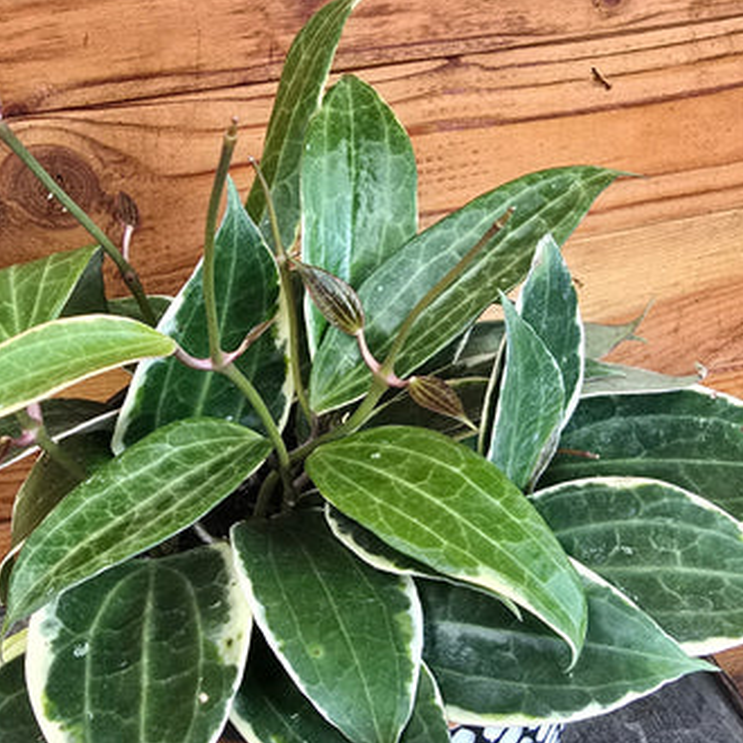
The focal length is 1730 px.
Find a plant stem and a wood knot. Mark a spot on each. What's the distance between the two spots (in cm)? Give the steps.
Plant stem: at (287, 300), depth ≈ 54.8 cm
Wood knot: at (34, 197), depth ≈ 73.0 cm
Gap in the image plane ≈ 12.3 cm
Depth gap = 73.0 − 54.8 = 18.2 cm
Straight-line distance = √(gap in the image plane² + depth gap²) = √(12.3² + 18.2²) = 22.0 cm
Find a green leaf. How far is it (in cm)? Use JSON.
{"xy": [140, 685], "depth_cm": 51.4}
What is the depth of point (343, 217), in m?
0.573
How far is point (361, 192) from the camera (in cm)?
57.6
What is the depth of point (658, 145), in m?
0.819
